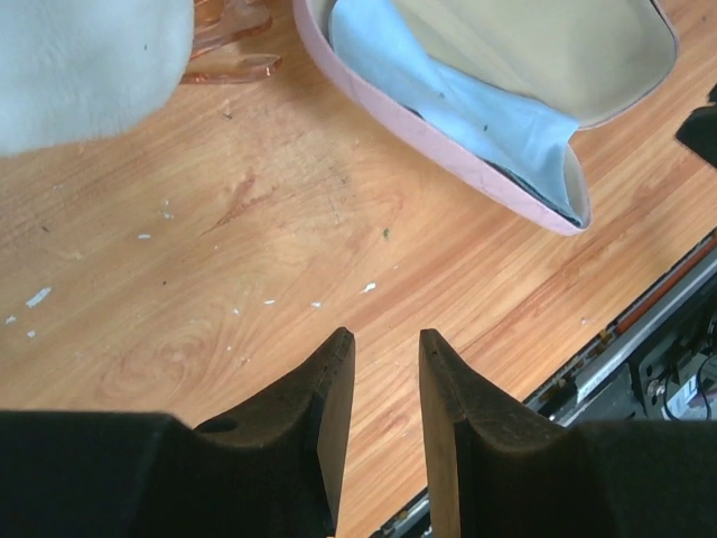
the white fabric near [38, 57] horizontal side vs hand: Left.
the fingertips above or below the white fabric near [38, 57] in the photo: Below.
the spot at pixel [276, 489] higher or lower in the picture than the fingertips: Lower.
